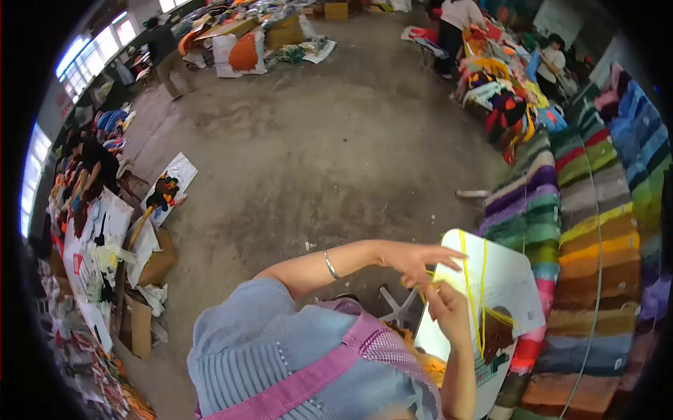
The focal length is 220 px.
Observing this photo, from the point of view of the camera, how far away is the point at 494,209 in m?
1.021

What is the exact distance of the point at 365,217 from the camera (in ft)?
5.402

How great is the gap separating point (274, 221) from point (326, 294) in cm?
67.2

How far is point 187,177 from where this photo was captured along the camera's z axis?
66.47 inches

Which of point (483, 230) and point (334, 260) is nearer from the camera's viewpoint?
point (334, 260)

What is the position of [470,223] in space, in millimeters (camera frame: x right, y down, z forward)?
(1010, 35, 1641)

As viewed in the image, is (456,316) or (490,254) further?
(490,254)

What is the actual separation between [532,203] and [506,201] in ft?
0.963

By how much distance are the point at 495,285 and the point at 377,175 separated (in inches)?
55.59

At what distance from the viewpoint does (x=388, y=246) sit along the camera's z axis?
37.2cm

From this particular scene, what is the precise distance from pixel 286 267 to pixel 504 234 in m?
0.934

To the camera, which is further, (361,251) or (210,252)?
(210,252)

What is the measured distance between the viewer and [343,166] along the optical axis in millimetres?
1785

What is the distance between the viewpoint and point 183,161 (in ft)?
5.780

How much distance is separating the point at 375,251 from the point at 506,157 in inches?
95.25

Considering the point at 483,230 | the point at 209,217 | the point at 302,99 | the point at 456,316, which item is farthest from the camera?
the point at 302,99

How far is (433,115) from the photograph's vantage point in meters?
2.176

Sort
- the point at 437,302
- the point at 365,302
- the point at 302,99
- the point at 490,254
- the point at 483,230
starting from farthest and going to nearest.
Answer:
the point at 302,99 → the point at 365,302 → the point at 483,230 → the point at 490,254 → the point at 437,302

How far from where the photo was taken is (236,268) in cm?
144.9

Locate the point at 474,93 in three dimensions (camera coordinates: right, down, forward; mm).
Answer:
(1045, -1065, 1376)

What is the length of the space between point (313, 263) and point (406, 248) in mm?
166

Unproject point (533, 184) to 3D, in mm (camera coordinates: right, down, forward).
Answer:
(852, -163, 732)

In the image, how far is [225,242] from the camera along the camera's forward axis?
1.535m
